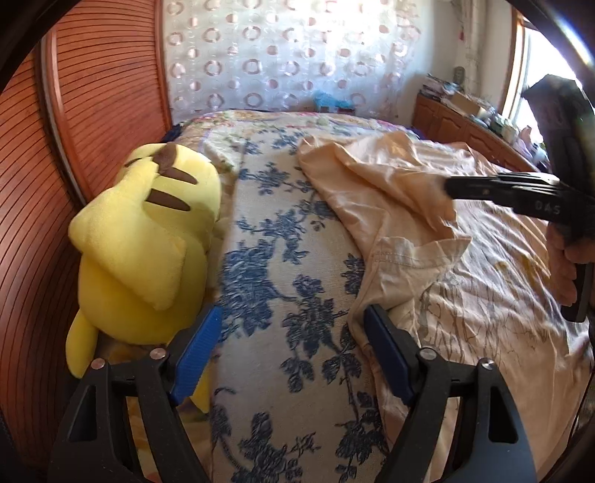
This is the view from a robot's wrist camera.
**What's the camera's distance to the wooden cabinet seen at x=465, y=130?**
Roughly 1.173 metres.

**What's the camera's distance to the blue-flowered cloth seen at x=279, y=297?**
Roughly 0.130 metres.

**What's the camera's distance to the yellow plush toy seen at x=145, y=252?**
Roughly 0.228 metres.

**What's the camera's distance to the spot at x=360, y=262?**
Roughly 0.150 metres.

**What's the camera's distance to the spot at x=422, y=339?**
Roughly 0.111 metres.

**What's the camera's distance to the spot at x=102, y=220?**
Roughly 0.202 metres.

